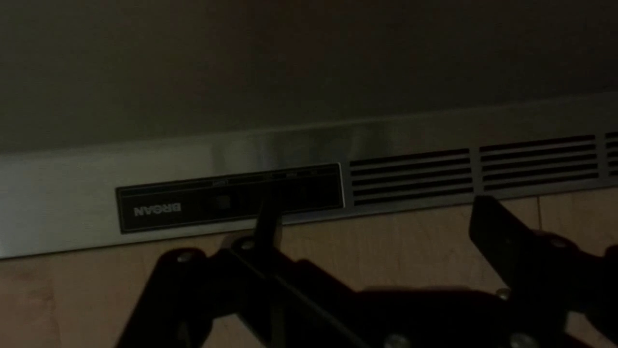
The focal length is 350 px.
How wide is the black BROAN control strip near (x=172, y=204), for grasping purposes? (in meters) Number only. 0.028
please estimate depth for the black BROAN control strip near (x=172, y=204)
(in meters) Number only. 0.228
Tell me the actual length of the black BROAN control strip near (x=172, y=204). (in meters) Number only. 0.143
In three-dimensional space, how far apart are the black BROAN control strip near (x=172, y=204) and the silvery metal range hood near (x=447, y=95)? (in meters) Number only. 0.186
